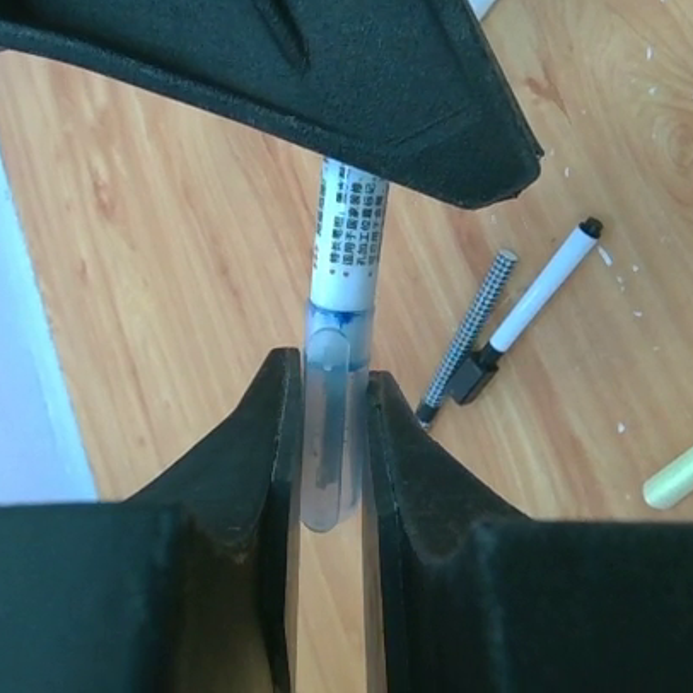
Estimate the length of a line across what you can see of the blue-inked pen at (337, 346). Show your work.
Physical size ≈ 1.1 cm
Edges: (303, 343), (370, 349)
Size in pixels = √((370 − 303)² + (349 − 343)²) = 67 px
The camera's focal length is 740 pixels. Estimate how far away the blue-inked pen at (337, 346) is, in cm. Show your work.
Depth = focal length × physical size ÷ size in pixels = 740 × 1.1 ÷ 67 = 12.1 cm
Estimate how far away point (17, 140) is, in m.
0.674
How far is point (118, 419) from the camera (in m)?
0.587
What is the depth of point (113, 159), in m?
0.556
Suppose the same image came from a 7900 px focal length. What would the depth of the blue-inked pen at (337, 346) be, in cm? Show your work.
Depth = focal length × physical size ÷ size in pixels = 7900 × 1.1 ÷ 67 = 129.7 cm
